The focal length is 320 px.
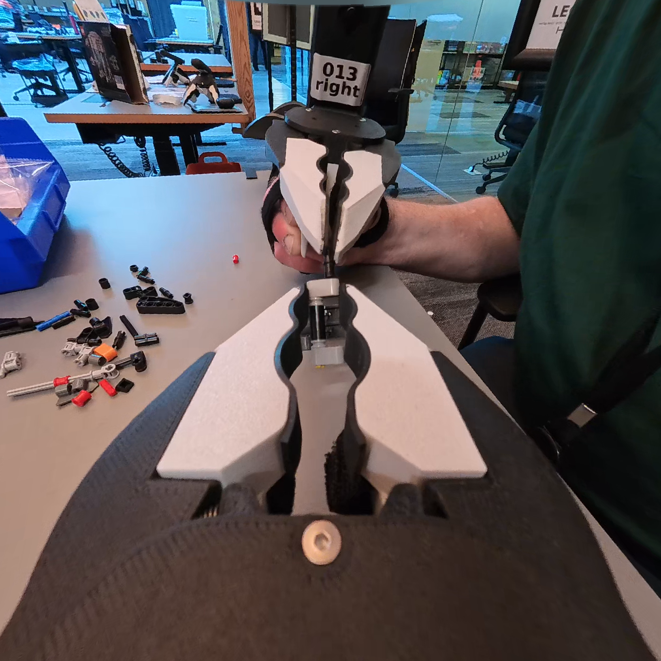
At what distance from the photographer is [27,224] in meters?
0.268

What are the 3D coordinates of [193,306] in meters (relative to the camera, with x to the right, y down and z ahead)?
(-0.123, -0.022, 0.282)

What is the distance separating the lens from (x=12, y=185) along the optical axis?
328 millimetres

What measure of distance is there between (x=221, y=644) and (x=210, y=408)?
4.4 cm

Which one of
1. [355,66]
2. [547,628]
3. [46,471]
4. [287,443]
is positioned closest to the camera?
[547,628]

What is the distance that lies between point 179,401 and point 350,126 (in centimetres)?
22.1

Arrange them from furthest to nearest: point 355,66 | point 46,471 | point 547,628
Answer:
1. point 355,66
2. point 46,471
3. point 547,628

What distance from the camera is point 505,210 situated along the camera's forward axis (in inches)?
14.05

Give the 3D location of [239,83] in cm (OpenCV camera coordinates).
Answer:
(-93.9, -255.0, 318.9)

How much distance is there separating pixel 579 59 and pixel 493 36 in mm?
4094

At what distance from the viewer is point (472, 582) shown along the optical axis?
0.047 meters

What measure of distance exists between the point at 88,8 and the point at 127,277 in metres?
1.999

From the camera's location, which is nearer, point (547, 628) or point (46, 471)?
point (547, 628)

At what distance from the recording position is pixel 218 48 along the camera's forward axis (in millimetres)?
4748

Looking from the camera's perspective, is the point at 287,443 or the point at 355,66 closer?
the point at 287,443

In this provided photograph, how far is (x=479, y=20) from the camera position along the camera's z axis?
2.917 m

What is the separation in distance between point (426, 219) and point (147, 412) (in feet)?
1.088

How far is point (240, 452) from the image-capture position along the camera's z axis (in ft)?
0.219

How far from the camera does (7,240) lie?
0.250m

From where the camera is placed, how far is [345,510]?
0.167m

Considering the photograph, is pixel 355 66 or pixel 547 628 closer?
pixel 547 628

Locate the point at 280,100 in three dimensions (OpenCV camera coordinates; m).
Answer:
(-0.559, -2.584, 3.477)

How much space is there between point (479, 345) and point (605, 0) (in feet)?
1.079
